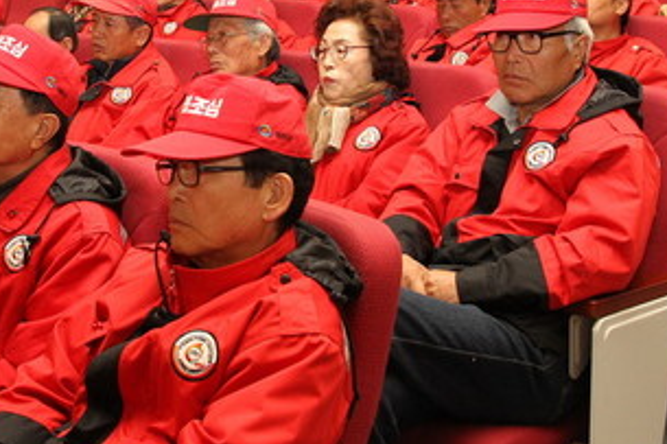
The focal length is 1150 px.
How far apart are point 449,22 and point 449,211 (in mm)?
1627

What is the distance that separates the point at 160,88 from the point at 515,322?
5.42 ft

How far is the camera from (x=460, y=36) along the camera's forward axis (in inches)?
147

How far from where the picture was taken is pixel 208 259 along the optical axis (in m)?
1.58

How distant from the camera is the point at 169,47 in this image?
3.70m

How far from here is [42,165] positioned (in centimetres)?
201

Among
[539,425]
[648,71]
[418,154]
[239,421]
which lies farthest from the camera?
[648,71]

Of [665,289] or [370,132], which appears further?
[370,132]

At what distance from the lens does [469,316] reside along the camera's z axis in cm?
198

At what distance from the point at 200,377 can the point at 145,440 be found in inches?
4.9

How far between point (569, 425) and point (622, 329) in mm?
190

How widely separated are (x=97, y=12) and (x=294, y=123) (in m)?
2.12

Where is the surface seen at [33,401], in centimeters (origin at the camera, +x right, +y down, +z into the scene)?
(-43, 26, 165)

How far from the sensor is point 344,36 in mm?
2686

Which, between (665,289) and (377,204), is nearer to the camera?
(665,289)

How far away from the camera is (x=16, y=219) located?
1943 mm

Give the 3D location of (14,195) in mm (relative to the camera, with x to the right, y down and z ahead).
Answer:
(-559, -45, 1976)

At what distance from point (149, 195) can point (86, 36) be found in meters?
2.64

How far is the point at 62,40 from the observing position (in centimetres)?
365

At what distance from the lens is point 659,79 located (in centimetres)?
312

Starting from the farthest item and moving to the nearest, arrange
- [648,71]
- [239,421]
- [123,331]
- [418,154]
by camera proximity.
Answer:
[648,71]
[418,154]
[123,331]
[239,421]

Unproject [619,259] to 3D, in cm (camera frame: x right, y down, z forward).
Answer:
(49, 6, 201)

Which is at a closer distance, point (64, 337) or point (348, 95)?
point (64, 337)
